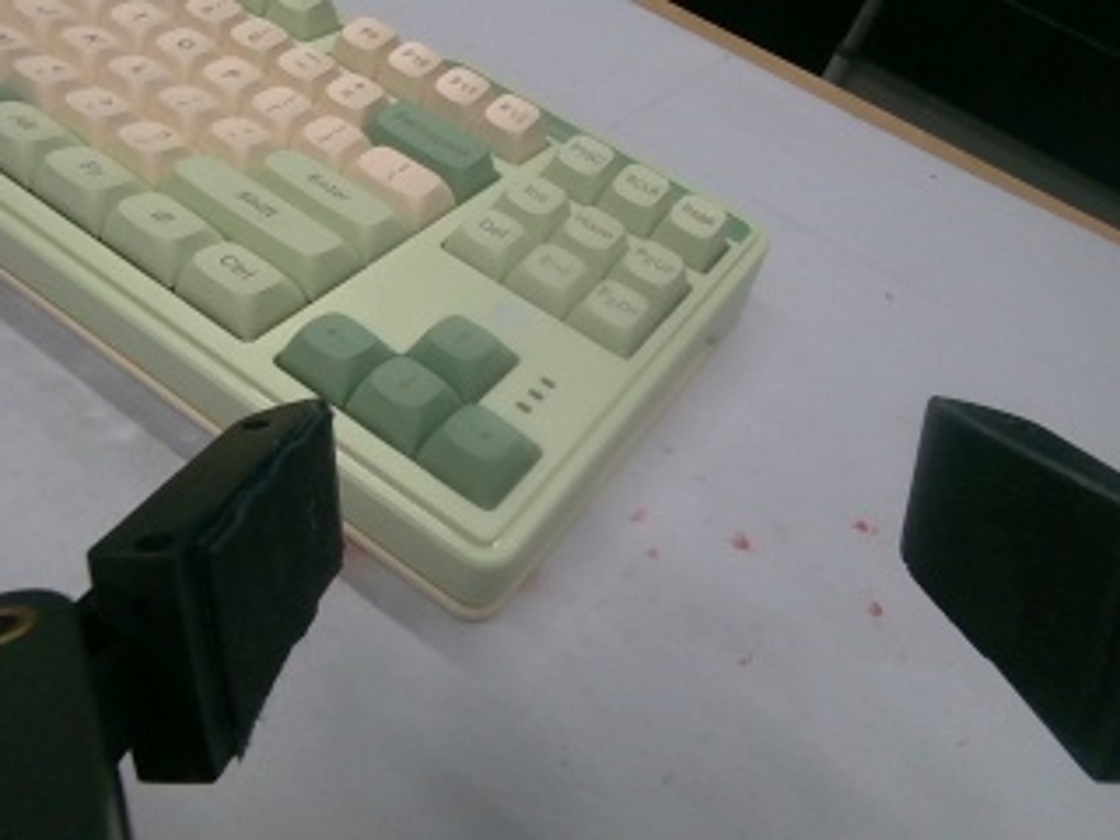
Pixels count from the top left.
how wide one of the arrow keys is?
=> approx. 0.7 inches
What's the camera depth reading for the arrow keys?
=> approx. 6.1 inches
